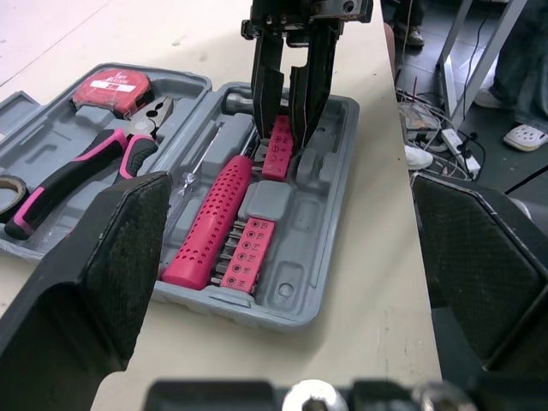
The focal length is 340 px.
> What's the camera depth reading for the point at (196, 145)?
The depth is 24.2 centimetres.
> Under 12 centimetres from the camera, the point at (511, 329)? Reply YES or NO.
YES
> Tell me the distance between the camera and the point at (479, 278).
6.9 centimetres or so.
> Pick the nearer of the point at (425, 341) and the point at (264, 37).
The point at (425, 341) is closest.
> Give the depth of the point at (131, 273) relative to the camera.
The camera is 7.0 centimetres from the point at (131, 273).
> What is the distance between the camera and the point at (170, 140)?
The depth is 24.1 centimetres.
